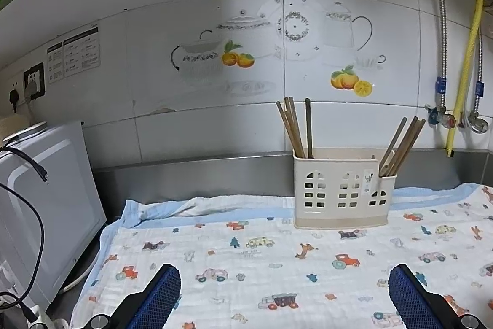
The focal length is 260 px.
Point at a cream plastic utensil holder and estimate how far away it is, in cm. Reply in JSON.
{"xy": [341, 191], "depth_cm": 45.9}
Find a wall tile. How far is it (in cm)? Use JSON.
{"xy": [322, 44], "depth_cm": 47.5}
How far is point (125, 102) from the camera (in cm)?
46.5
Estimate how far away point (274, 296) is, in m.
0.347
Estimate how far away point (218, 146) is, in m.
0.544
